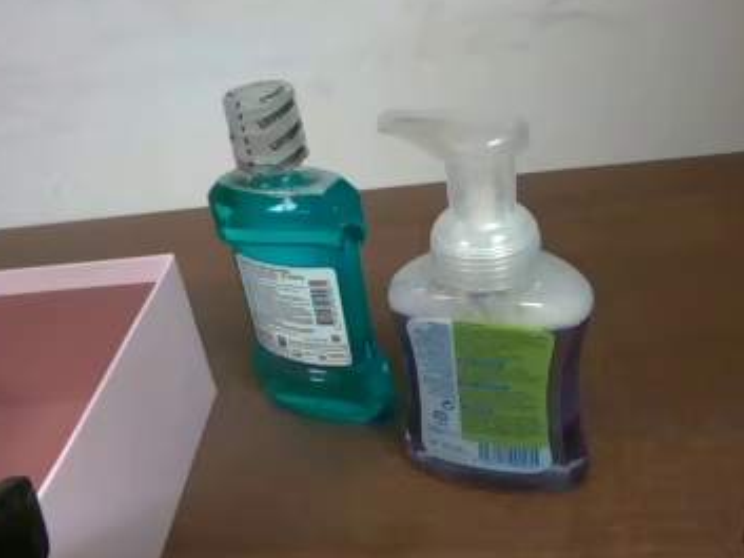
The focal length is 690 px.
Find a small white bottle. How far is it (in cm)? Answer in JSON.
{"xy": [492, 300], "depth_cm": 26.0}
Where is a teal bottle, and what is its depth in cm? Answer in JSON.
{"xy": [285, 205], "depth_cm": 30.0}
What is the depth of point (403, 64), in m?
0.57
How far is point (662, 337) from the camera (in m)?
0.39
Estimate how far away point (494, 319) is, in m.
0.26
